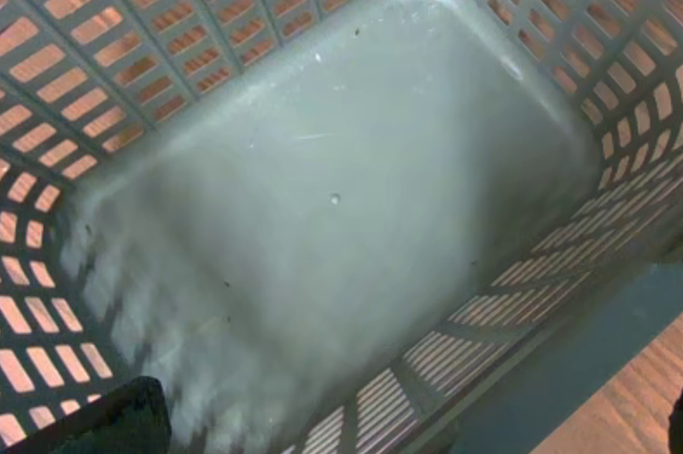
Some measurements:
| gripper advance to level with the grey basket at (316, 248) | 27 centimeters |
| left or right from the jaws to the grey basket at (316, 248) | Left |
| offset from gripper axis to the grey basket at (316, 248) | 7 centimeters left, 12 centimeters down |
